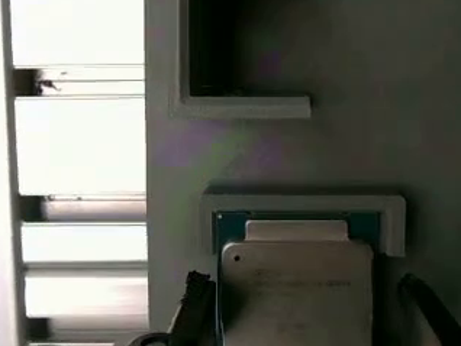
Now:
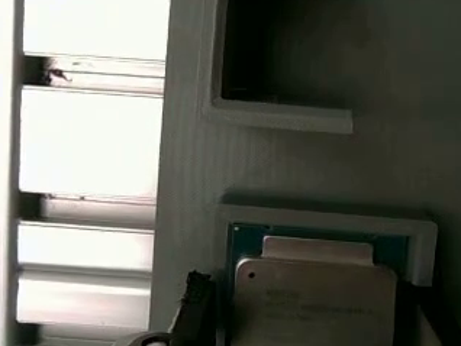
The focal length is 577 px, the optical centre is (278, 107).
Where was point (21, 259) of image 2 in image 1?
[25, 259]
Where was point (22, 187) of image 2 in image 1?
[22, 191]
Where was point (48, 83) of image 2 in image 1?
[39, 93]
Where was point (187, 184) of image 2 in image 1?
[173, 177]
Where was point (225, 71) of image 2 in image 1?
[193, 71]
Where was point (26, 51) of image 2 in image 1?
[17, 65]
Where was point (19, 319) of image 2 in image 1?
[29, 314]
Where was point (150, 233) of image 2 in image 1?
[142, 226]
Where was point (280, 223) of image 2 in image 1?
[260, 208]
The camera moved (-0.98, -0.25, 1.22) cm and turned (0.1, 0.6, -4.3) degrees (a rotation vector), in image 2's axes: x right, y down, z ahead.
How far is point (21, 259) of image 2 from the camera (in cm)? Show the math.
Match in image 1: (25, 259)
Lens distortion: small
With the camera's turn undone = (25, 259) rotated by (-0.1, -0.6, 4.3) degrees = (7, 241)
Parallax in y = 241 - 259 = -18 px
Pixels from centre = 241 - 107 = 134 px
Depth = (focal length · move down - pixels from centre · move ahead) / parallax = (577 · (-0.25) - 134 · 1.22) / (-18) = (-144.25 - 163.48) / (-18) = -307.73 / (-18) = 17.1 cm
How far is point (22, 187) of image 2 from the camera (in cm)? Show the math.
Match in image 1: (22, 191)
Lens distortion: small
With the camera's turn undone = (22, 191) rotated by (-0.1, -0.6, 4.3) degrees = (9, 173)
Parallax in y = 173 - 187 = -14 px
Pixels from centre = 173 - 107 = 66 px
Depth = (focal length · move down - pixels from centre · move ahead) / parallax = (577 · (-0.25) - 66 · 1.22) / (-14) = (-144.25 - 80.52) / (-14) = -224.77 / (-14) = 16.1 cm
